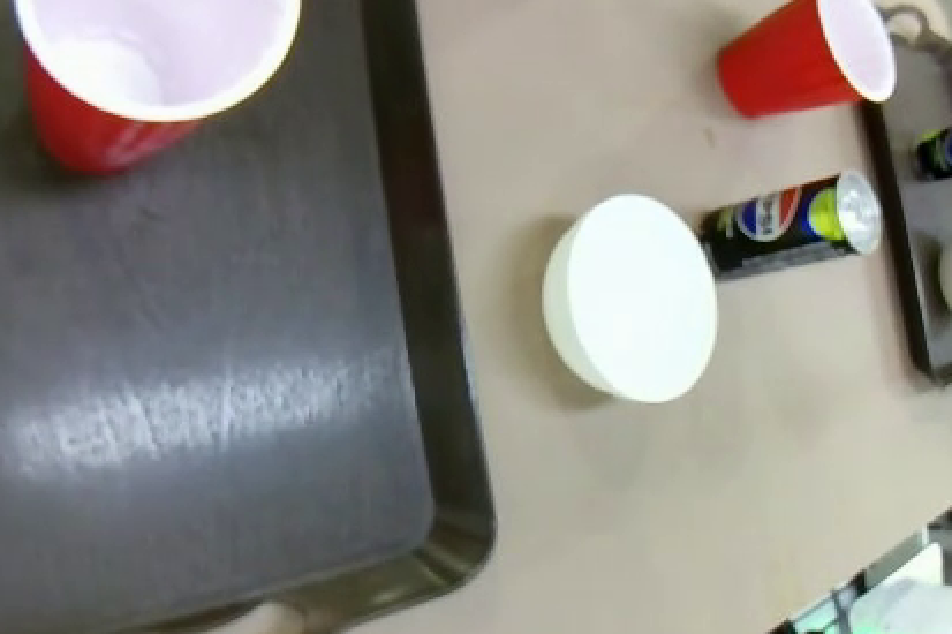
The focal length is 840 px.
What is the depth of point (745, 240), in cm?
52.7
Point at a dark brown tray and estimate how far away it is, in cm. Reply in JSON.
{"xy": [157, 397], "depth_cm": 31.5}
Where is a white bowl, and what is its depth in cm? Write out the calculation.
Position in the image: (630, 282)
Opposite edges: (629, 194), (629, 399)
Size in pixels = 399 - 194 = 205 px
Real size ~ 11.2 cm
Depth = focal length * real size / size in pixels = 840 * 11.2 / 205 = 45.9 cm
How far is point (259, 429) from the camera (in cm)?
34.5
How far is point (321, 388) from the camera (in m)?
0.367
